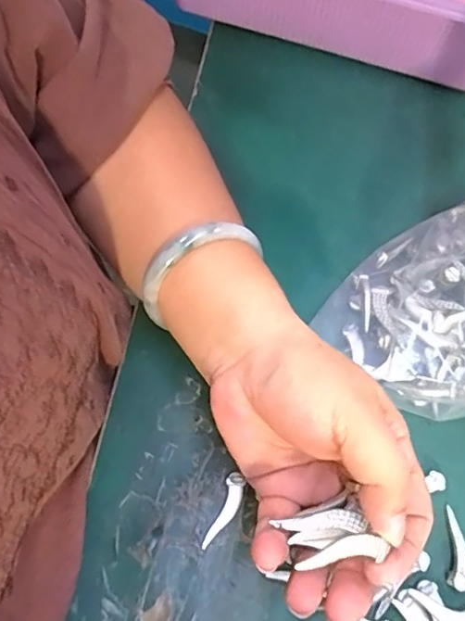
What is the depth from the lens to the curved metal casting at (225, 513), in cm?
27.4
